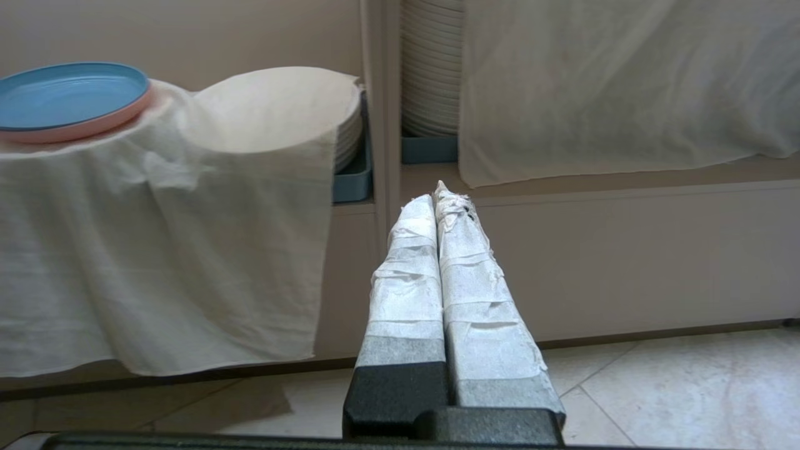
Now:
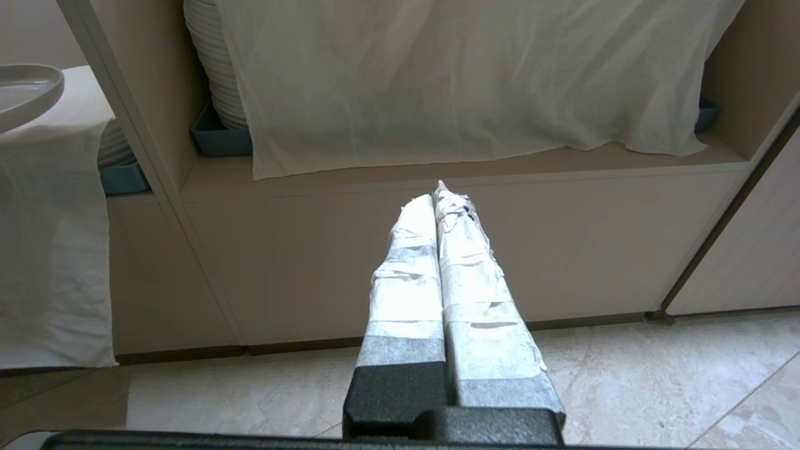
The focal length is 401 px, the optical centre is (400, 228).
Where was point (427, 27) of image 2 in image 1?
[657, 35]
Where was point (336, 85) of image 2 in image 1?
[555, 93]
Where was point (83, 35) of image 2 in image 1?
[376, 42]
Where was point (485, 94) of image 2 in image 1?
[694, 102]
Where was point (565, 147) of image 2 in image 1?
[759, 155]
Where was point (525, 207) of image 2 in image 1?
[720, 215]
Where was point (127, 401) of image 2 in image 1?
[282, 410]
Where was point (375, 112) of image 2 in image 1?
[583, 120]
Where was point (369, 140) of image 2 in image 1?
[574, 148]
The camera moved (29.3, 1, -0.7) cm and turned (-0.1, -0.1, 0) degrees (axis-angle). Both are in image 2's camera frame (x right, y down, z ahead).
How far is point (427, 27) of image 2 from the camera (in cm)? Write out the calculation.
In image 1: (657, 35)
Lens distortion: small
Without the rotation = (657, 35) rotated by (0.1, 0.1, 0) degrees = (658, 34)
Parallax in x = 658 - 427 = 231 px
Pixels from centre = 658 - 400 = 258 px
Depth = (focal length * move right - pixels from centre * move ahead) / parallax = (401 * 29.3 - 258 * (-0.7)) / 231 = (11749.3 - (-180.6)) / 231 = 11929.9 / 231 = 51.6 cm
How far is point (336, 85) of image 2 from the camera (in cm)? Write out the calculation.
In image 1: (555, 93)
Lens distortion: small
Without the rotation = (555, 93) rotated by (0.1, 0.1, 0) degrees = (556, 92)
Parallax in x = 556 - 336 = 220 px
Pixels from centre = 556 - 400 = 156 px
Depth = (focal length * move right - pixels from centre * move ahead) / parallax = (401 * 29.3 - 156 * (-0.7)) / 220 = (11749.3 - (-109.2)) / 220 = 11858.5 / 220 = 53.9 cm
